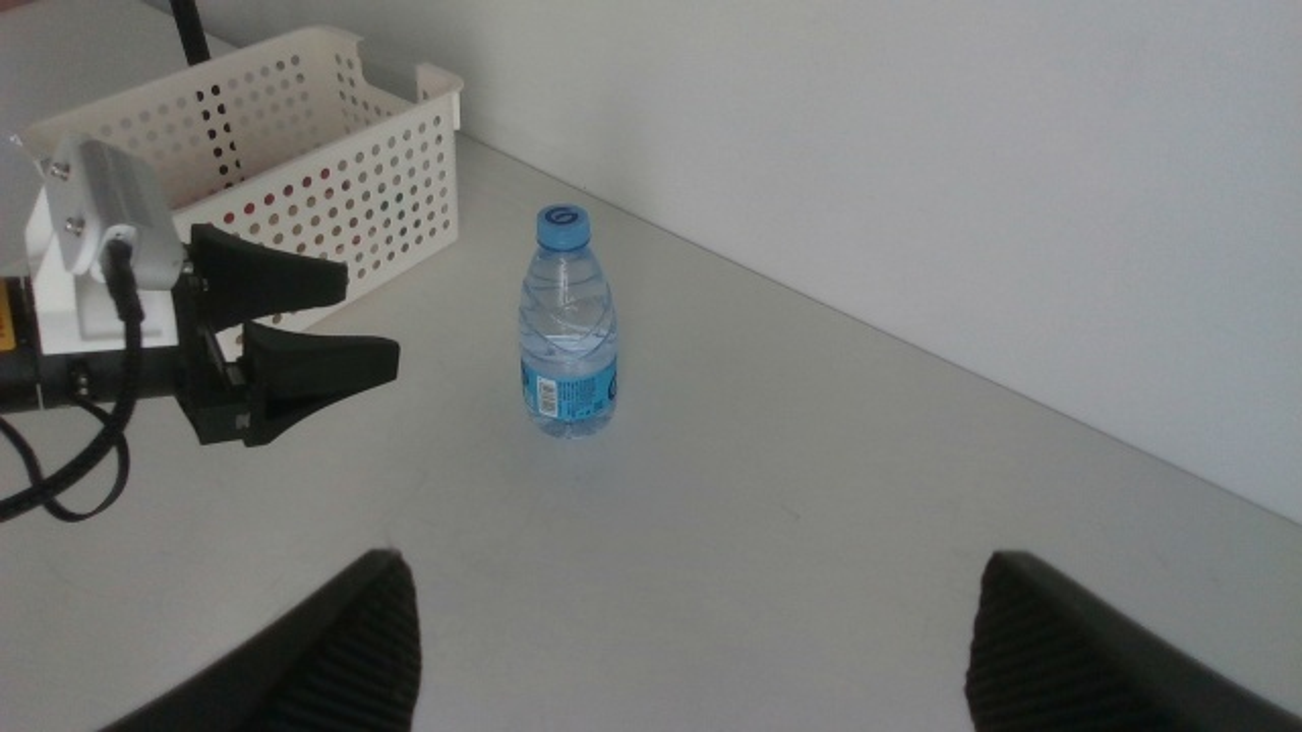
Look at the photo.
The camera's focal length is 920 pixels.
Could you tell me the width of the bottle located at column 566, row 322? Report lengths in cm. 6.2 centimeters or so.
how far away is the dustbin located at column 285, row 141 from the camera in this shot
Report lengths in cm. About 82.8 centimeters from the camera.
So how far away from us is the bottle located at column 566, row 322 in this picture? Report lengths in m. 0.571 meters or so.
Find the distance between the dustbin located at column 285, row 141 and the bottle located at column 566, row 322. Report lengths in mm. roughly 414 millimeters
